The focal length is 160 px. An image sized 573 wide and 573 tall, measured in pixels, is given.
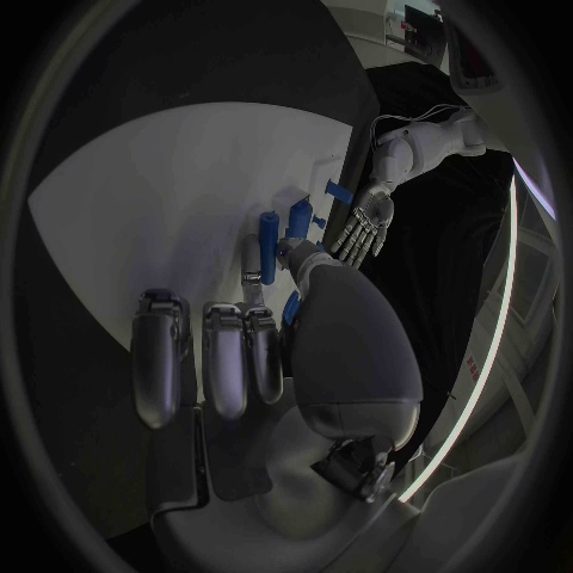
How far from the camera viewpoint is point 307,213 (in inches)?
5.48

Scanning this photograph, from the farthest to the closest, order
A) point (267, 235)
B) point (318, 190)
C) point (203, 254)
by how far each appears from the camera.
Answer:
point (318, 190)
point (267, 235)
point (203, 254)

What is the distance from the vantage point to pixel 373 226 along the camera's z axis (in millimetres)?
340

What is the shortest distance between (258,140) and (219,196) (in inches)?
1.62

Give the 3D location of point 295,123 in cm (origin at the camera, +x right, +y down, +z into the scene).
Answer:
(1.1, -11.0, 10.9)

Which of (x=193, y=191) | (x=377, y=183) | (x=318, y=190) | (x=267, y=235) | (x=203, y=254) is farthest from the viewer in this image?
(x=377, y=183)

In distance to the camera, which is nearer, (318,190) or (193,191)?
(193,191)

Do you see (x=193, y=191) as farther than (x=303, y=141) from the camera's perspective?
No

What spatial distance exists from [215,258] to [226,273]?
0.02 metres

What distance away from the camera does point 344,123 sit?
7.48 inches

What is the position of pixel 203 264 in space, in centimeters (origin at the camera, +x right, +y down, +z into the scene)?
(-5.2, -1.2, 9.9)

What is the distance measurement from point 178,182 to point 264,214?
0.234 ft

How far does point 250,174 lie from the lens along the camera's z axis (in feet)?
0.32

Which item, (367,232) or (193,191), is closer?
(193,191)

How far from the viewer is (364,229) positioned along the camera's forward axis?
35.1 centimetres

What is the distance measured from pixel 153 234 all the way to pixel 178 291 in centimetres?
3.6

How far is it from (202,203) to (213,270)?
0.04 meters

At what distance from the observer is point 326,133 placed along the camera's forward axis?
6.23 inches

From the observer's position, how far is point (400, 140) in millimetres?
265

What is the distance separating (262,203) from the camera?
0.12 metres

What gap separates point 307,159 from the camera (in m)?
0.15

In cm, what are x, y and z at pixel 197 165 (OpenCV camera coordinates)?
(-4.3, -4.9, 6.5)

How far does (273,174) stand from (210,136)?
0.07 metres
